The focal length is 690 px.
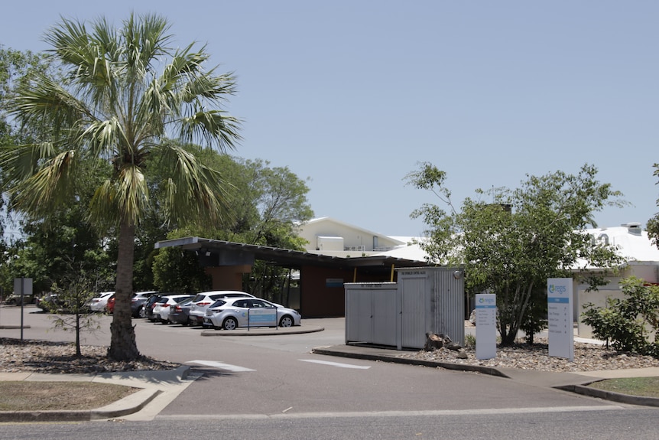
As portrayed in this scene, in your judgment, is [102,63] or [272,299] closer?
[102,63]

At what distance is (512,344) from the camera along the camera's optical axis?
61.3 feet

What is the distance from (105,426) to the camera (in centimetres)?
912

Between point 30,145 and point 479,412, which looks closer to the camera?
point 479,412

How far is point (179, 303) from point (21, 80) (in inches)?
722

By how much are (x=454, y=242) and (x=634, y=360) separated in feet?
17.2

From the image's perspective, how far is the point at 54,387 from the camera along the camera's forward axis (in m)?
11.4

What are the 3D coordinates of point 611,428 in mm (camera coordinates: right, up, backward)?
(3706, -2738, -9070)

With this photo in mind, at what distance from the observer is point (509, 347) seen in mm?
18375

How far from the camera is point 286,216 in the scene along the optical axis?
56.4 m

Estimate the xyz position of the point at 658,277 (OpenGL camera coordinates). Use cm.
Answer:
(1563, -272, -3284)

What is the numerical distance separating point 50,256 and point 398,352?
40.2m

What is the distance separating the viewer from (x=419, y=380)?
13.8 meters

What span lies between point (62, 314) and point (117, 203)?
420cm

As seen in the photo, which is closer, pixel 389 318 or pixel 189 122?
pixel 189 122

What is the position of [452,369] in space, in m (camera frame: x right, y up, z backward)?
(2.81, -3.41, -15.73)

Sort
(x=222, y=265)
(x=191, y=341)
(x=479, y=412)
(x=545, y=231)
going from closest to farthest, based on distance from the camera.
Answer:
1. (x=479, y=412)
2. (x=545, y=231)
3. (x=191, y=341)
4. (x=222, y=265)

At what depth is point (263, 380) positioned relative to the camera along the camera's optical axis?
44.6 ft

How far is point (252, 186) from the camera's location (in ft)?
183

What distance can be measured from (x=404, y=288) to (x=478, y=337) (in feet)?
10.3

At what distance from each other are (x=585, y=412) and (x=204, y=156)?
12139 mm

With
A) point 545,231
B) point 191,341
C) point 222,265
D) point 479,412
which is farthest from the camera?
point 222,265

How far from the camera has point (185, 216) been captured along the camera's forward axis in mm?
14422
